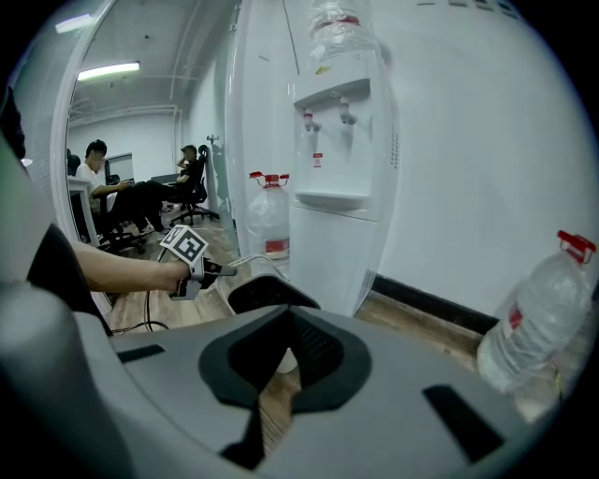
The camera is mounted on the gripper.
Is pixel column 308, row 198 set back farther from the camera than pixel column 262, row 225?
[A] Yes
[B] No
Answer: [B]
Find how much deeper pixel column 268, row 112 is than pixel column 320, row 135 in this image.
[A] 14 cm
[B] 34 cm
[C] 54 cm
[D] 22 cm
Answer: [B]
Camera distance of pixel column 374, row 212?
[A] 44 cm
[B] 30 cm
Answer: [B]
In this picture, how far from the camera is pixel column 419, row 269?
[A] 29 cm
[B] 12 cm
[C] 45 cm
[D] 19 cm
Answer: [C]
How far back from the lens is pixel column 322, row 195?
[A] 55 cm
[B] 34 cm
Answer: [B]
